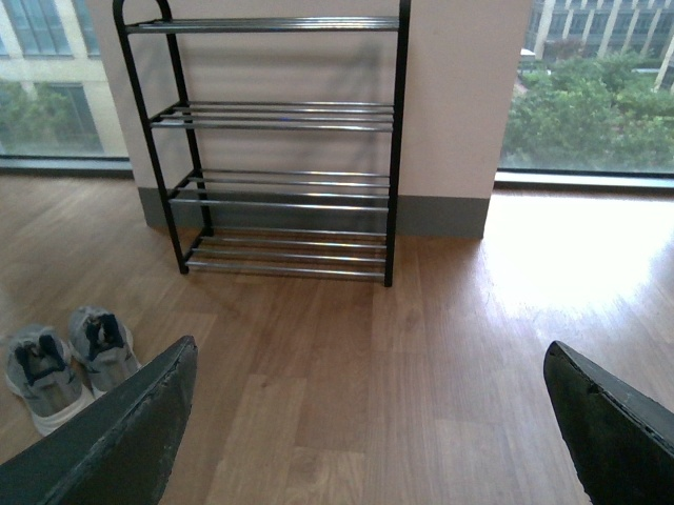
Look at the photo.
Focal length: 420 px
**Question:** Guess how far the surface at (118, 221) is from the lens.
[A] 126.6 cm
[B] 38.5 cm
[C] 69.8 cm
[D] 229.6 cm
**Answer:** [A] 126.6 cm

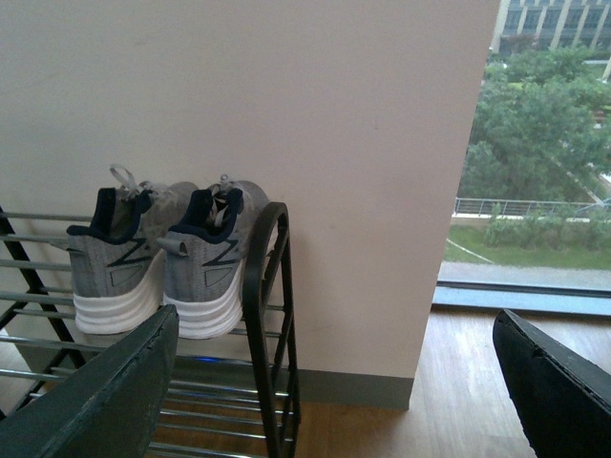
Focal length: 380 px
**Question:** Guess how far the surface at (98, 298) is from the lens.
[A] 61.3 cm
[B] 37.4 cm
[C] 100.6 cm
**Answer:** [B] 37.4 cm

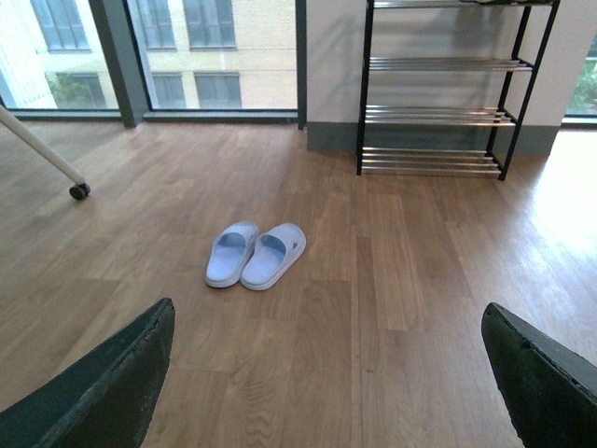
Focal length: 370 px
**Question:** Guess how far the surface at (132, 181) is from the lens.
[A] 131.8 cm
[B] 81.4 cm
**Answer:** [A] 131.8 cm

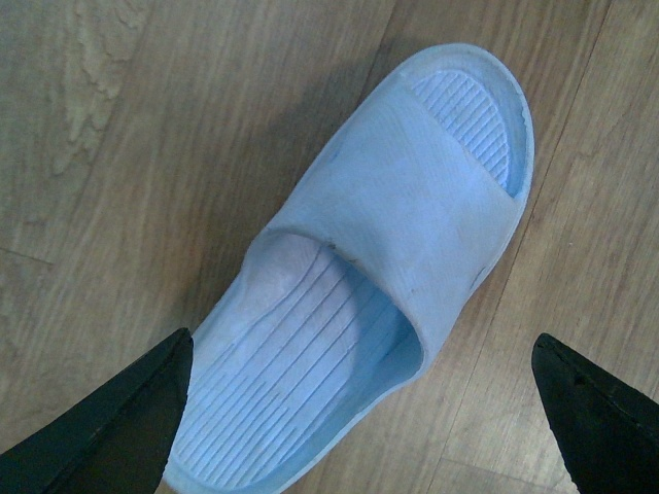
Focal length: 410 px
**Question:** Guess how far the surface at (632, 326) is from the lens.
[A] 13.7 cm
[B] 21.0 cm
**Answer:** [B] 21.0 cm

